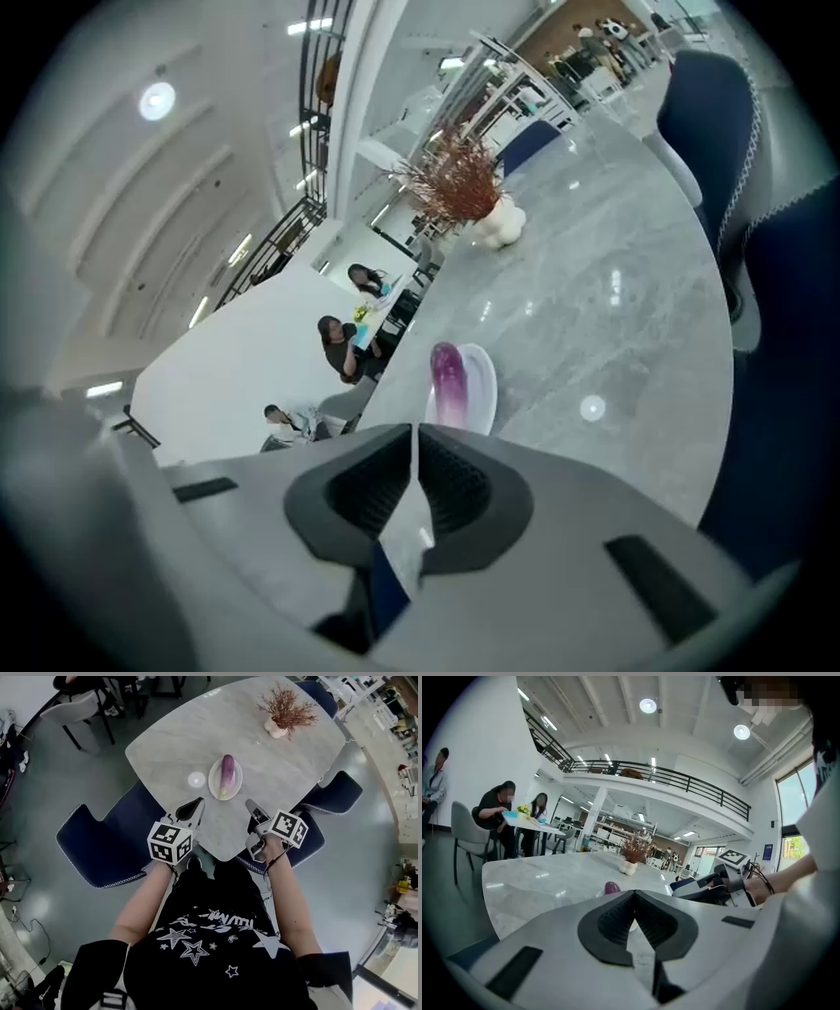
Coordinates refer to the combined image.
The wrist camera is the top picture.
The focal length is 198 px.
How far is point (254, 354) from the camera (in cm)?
252.6
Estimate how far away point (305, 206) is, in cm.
449.3
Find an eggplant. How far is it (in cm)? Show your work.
Position in the image: (448, 384)
Endpoints: (432, 386), (466, 384)
Size in pixels = √((466 − 432)² + (386 − 384)²) = 34 px
Actual size ≈ 4.7 cm
Depth = focal length × actual size / size in pixels = 198 × 4.7 / 34 = 27.4 cm
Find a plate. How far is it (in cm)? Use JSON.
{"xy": [478, 384], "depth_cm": 27.4}
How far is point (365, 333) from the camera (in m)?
1.56
